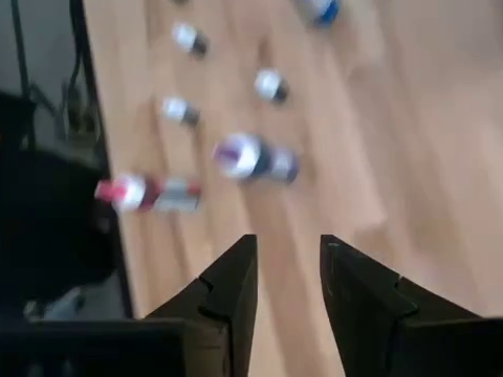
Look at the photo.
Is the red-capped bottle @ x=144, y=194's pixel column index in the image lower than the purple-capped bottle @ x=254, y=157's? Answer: yes
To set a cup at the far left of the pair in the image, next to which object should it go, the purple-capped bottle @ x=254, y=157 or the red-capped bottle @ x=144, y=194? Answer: the red-capped bottle
